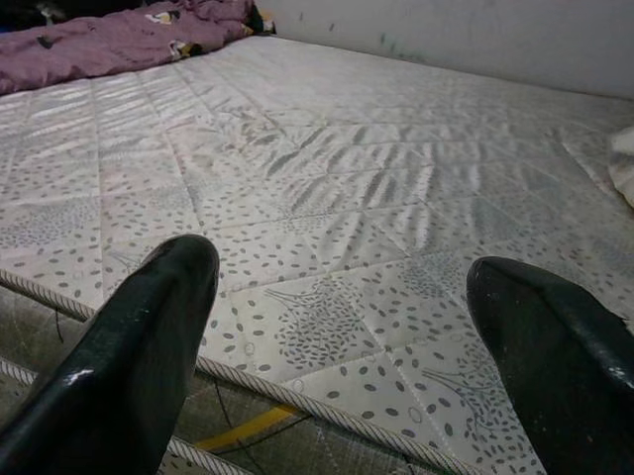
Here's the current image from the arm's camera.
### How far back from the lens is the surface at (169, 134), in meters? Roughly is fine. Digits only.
0.63

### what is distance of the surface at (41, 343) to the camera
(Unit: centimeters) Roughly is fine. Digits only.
32

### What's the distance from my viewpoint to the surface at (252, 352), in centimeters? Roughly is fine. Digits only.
30

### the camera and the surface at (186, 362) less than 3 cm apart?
nope

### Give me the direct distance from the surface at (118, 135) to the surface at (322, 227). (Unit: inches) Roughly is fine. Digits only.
15

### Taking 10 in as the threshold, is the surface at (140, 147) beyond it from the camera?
yep

